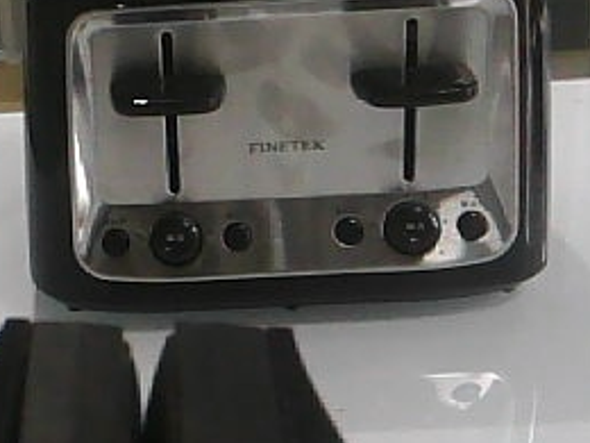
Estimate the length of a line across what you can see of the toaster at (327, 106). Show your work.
Actual span ≈ 24.7 cm
Edge pixels: (26, 118), (545, 98)
Span in pixels = √((545 − 26)² + (118 − 98)²) = 519 px
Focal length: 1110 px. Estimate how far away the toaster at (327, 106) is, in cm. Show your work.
Depth = focal length × actual span ÷ span in pixels = 1110 × 24.7 ÷ 519 = 52.8 cm
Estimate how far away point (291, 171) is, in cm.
54.0
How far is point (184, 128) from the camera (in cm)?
53.2
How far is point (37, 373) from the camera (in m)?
0.106
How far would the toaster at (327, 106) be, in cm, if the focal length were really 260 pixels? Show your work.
Depth = focal length × actual span ÷ span in pixels = 260 × 24.7 ÷ 519 = 12.4 cm
